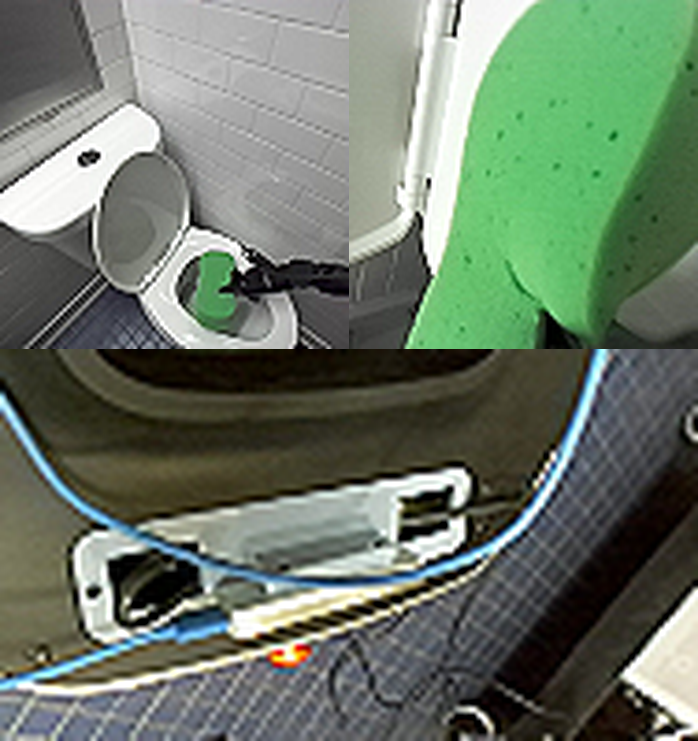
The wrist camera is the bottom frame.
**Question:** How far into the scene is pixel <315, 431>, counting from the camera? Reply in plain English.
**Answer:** Looks like 238 mm.

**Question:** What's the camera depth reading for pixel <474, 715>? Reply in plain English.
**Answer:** Close to 1099 mm.

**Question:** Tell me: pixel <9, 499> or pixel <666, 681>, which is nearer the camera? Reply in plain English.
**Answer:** Pixel <9, 499> is in front.

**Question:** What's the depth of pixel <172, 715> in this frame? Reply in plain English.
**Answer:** Close to 683 mm.

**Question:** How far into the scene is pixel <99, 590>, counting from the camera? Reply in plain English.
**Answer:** 209 mm, roughly.

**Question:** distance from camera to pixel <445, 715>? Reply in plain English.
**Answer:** About 1067 mm.

